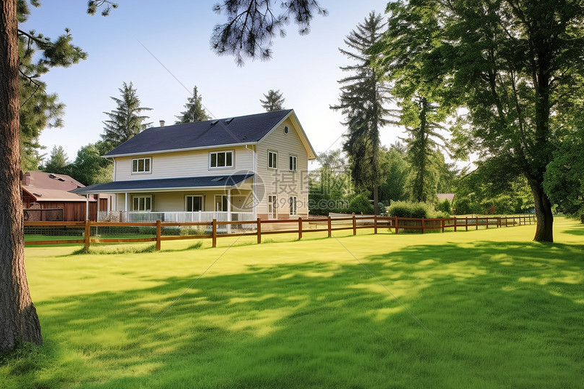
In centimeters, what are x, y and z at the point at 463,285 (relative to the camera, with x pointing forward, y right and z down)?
(848, 373, 197)

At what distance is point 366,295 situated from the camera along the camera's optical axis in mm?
7439

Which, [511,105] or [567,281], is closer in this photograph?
[567,281]

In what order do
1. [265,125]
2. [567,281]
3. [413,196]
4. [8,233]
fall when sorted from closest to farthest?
[8,233] → [567,281] → [265,125] → [413,196]

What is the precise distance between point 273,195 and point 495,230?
17.3 m

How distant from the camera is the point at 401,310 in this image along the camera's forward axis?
6.36m

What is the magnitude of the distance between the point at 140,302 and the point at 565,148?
47.3 ft

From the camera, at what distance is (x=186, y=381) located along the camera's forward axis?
3761 millimetres

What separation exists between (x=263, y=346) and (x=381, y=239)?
53.8ft

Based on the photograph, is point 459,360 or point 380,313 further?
point 380,313

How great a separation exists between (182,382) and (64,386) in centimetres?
115

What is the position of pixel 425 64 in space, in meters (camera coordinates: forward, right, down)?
(17.62, 6.06, -5.93)

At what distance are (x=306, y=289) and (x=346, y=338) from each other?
303cm

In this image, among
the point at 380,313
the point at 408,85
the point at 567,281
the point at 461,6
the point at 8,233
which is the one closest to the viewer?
the point at 8,233

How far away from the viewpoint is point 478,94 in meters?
17.6

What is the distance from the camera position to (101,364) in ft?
13.9

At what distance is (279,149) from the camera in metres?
28.5

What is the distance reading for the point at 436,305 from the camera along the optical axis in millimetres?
6824

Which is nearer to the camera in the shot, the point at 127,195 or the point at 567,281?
the point at 567,281

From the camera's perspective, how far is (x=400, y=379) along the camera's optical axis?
12.9 feet

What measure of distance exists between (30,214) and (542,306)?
34301mm

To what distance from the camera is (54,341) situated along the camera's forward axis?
4.82 m

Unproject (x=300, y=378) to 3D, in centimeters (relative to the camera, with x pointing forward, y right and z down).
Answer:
(392, 9, 185)
